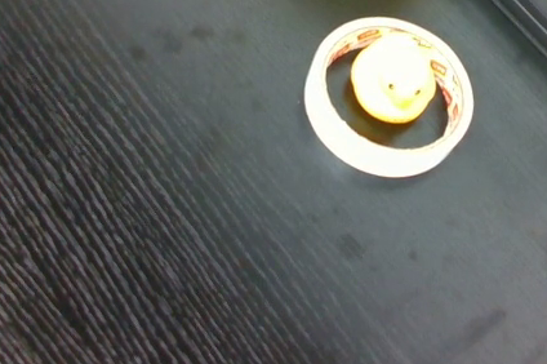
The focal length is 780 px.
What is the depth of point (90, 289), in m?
0.357
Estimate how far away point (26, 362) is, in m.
0.336
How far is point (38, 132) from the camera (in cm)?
38.4
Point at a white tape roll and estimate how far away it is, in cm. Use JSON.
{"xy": [368, 156], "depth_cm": 42.0}
